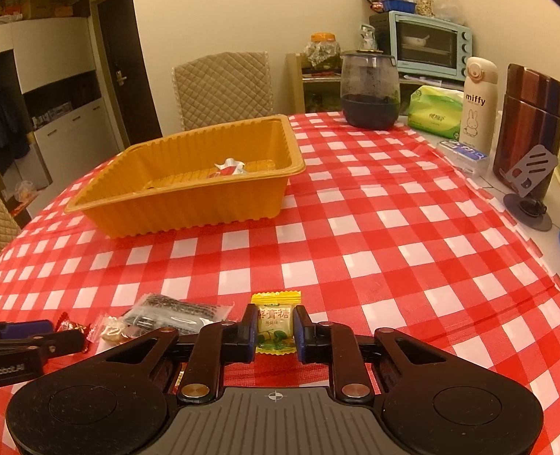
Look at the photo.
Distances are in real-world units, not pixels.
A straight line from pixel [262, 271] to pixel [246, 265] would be 1.7 cm long.
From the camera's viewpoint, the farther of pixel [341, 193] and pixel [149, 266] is pixel [341, 193].
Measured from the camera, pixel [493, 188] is 31.1 cm away.
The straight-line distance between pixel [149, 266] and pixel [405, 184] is 31.5 cm.
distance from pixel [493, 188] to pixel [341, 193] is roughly 24.2 cm
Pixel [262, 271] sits 23.2 cm from the camera.
